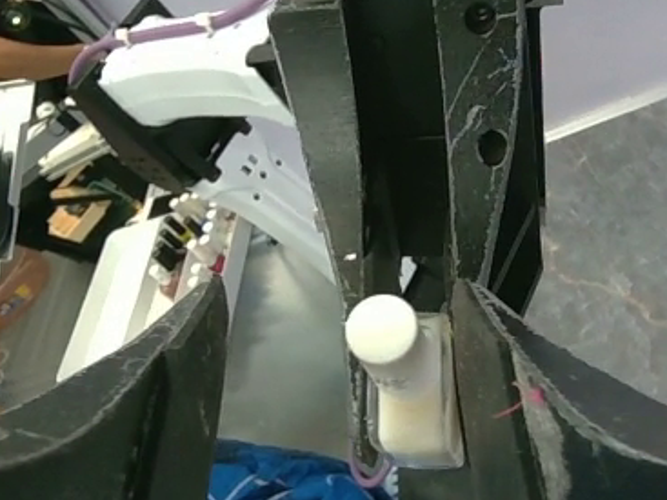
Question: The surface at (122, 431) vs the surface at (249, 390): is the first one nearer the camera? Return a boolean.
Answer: True

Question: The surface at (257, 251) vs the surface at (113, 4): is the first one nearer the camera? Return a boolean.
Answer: False

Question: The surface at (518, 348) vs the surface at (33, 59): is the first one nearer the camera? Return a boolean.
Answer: True

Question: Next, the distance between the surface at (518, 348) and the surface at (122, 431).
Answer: Approximately 5.7 cm

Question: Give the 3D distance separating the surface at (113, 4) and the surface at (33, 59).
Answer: Approximately 11.8 cm

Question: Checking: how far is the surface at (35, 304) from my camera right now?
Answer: Approximately 284.4 cm

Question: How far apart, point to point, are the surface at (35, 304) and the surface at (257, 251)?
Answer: Approximately 212.9 cm

